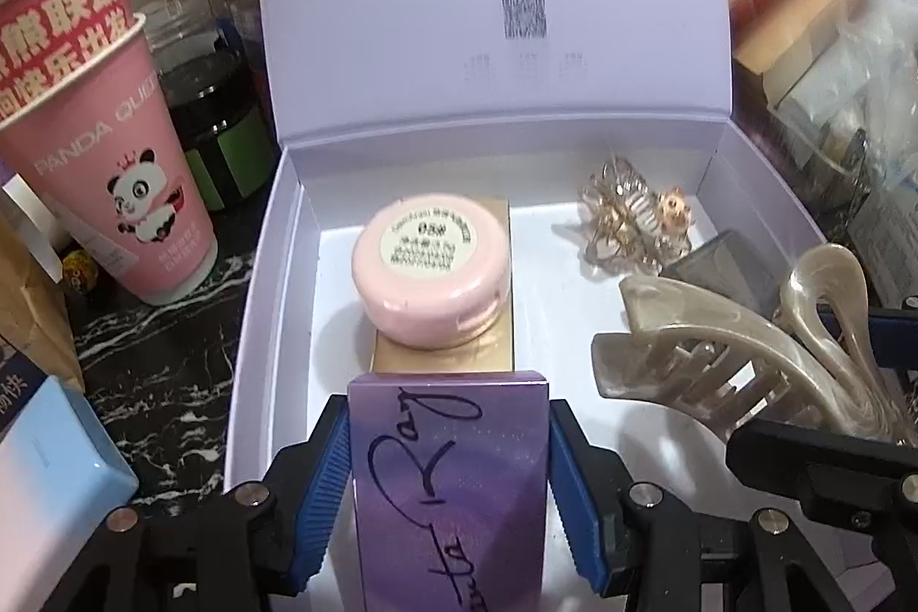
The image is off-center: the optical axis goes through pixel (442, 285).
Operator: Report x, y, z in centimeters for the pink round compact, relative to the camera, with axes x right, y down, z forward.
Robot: [-0.3, -0.4, 13.0]
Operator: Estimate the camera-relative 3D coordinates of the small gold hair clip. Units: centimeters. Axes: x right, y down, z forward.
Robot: [8.5, -2.9, 18.4]
